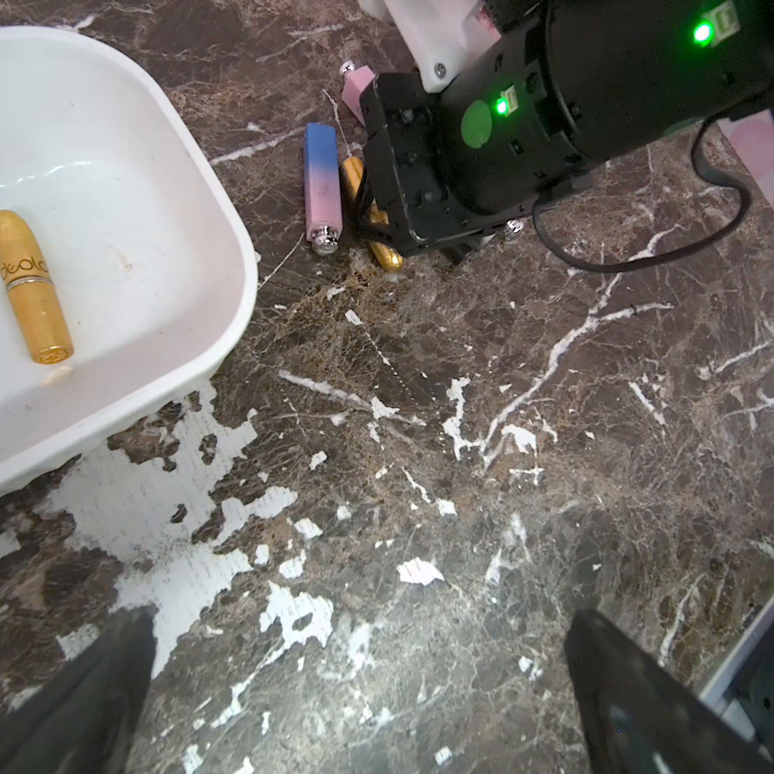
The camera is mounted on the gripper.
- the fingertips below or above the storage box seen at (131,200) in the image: Below
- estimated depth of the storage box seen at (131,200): 24.5 cm
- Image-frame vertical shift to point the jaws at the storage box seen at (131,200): Up
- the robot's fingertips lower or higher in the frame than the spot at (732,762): Higher
